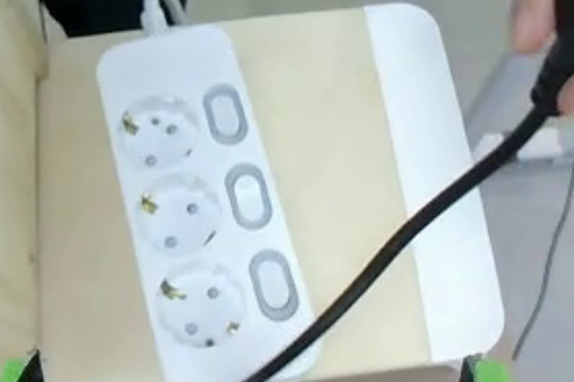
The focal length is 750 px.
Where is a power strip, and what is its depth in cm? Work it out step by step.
Location: (206, 204)
Opposite edges: (130, 230), (277, 190)
Span in the image = sqrt((277 - 130)^2 + (230 - 190)^2) = 152 px
True span ≈ 6.8 cm
Distance = focal length * true span / span in the image = 750 * 6.8 / 152 = 33.6 cm
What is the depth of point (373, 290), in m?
0.354
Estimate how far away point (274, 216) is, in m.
0.328
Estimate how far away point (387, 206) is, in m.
0.368
